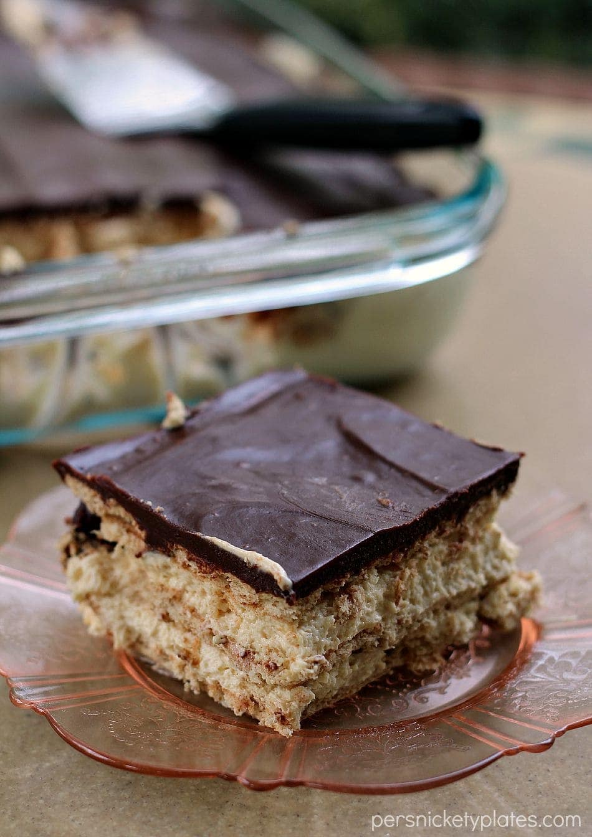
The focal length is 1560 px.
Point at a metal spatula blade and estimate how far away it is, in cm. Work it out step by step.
Position in the image: (133, 88)
Edges: (39, 71), (233, 104)
Span in the image = √((233 - 39)² + (104 - 71)²) = 197 px
Physical span ≈ 7.8 cm
Depth = focal length × physical span / span in the image = 1560 × 7.8 / 197 = 61.8 cm
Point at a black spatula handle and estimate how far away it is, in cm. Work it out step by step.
Position in the image: (350, 124)
Edges: (209, 131), (480, 124)
Span in the image = √((480 - 209)² + (131 - 124)²) = 271 px
Physical span ≈ 9.4 cm
Depth = focal length × physical span / span in the image = 1560 × 9.4 / 271 = 54.1 cm
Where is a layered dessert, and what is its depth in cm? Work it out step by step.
Position in the image: (292, 545)
Edges: (65, 545), (510, 545)
Span in the image = 510 - 65 = 445 px
Physical span ≈ 10.4 cm
Depth = focal length × physical span / span in the image = 1560 × 10.4 / 445 = 36.5 cm
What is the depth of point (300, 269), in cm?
46.3
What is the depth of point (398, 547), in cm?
35.4
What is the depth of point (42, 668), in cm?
35.9
